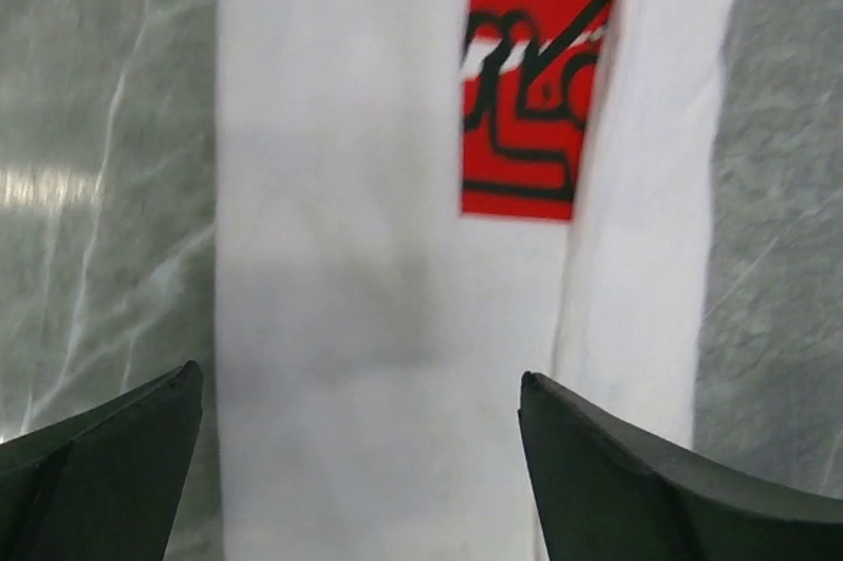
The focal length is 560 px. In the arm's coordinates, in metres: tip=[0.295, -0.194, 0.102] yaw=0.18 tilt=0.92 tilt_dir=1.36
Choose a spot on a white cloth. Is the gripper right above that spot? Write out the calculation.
White cloth: at (385, 319)
Going straight down, the gripper lands at: (272, 346)
Error right in the picture ≈ 0.051 m
Error up in the picture ≈ 0.010 m
Picture right, in the arm's axes = (cos(yaw), sin(yaw)) = (cos(0.18), sin(0.18)) = (0.984, 0.179)
Picture up, in the arm's axes = (-sin(yaw), cos(yaw)) = (-0.179, 0.984)
Move = error right · picture right + error up · picture up = 0.051 · (0.984, 0.179) + 0.010 · (-0.179, 0.984) = (0.048, 0.019) m
Target = tip + move = (0.295, -0.194) + (0.048, 0.019) = (0.343, -0.175) m
Distance to move = √(0.048² + 0.019²) = 0.052 m
Lined up (within 0.02 m)? 0.052 ≥ 0.02, so no
